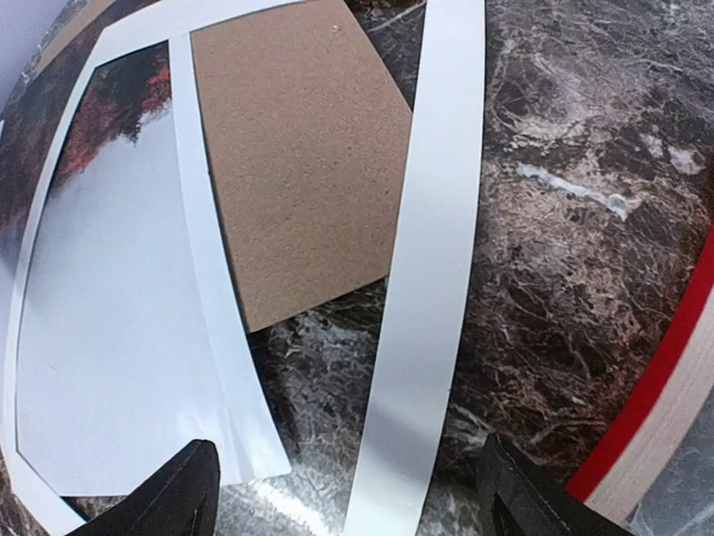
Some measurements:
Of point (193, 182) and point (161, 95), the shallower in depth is point (193, 182).
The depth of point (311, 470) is 125 millimeters.
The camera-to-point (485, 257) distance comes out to 119 millimeters.
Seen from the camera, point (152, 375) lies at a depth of 150 millimeters.
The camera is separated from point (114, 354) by 161 millimeters.
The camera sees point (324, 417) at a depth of 127 millimeters.
